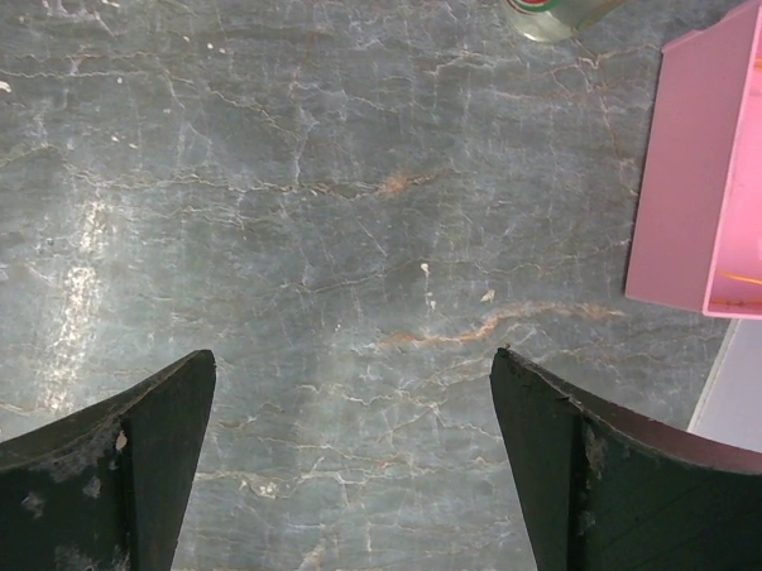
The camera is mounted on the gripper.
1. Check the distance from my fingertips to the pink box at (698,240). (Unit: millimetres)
238 mm.
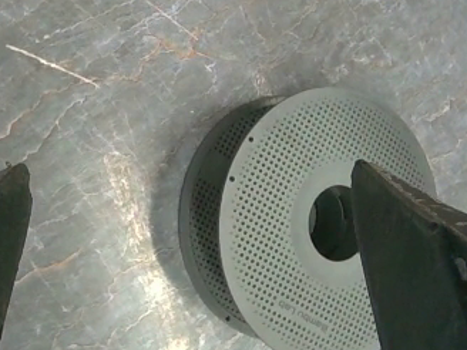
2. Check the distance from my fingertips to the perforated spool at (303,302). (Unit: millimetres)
271 mm.
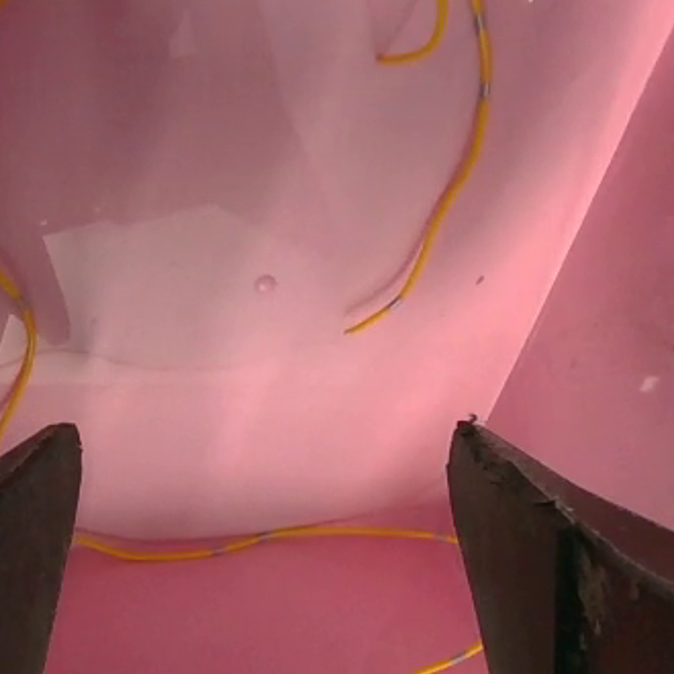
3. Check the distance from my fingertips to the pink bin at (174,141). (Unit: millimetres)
58 mm.
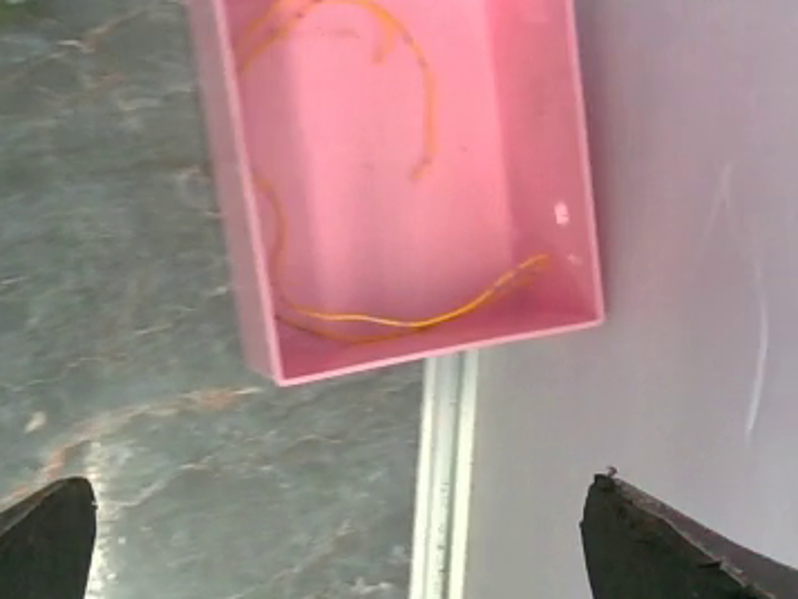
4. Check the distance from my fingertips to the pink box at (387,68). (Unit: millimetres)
312 mm.
